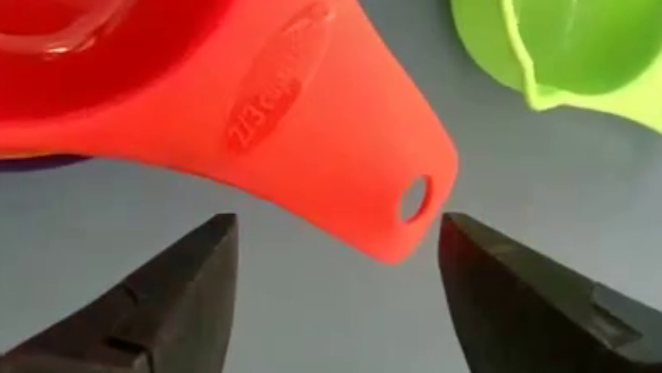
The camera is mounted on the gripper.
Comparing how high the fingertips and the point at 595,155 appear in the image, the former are lower.
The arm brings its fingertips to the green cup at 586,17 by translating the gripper 7.9 cm to the right, 3.5 cm up and 8.1 cm forward.
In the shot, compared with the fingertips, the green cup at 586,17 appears higher.
